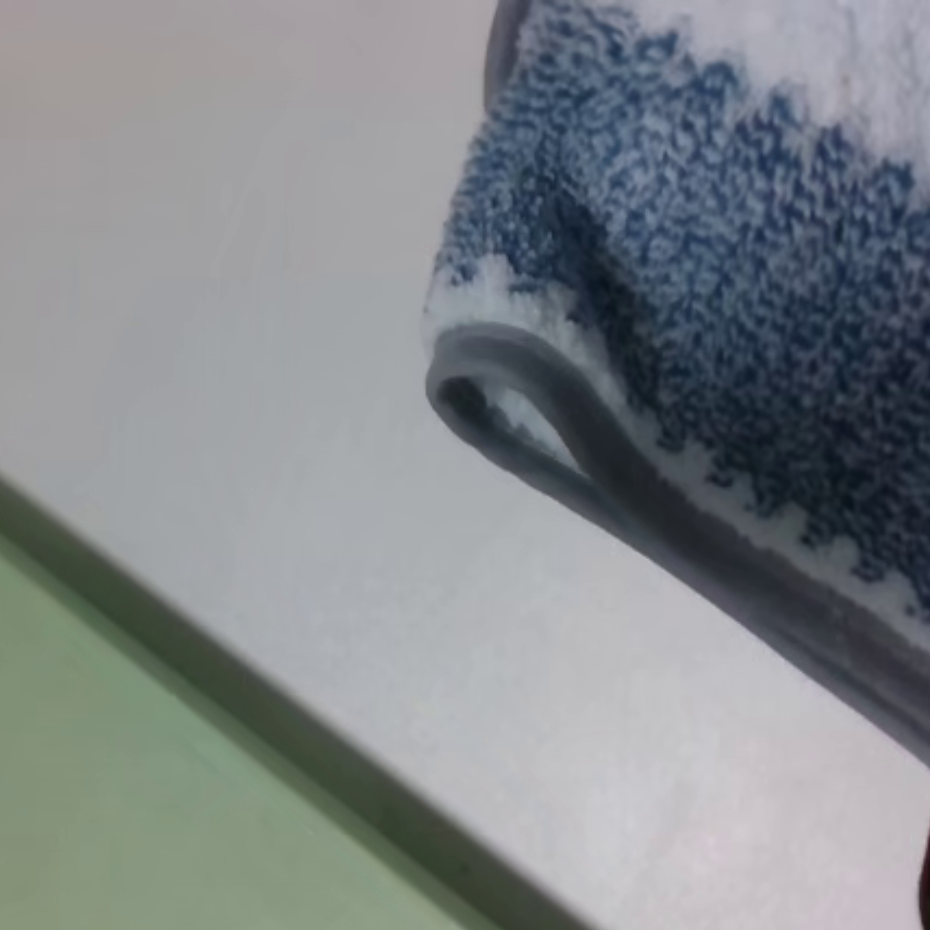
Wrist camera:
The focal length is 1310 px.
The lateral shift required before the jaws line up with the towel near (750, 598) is 5.2 cm right.
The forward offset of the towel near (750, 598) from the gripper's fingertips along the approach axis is 5.3 cm.
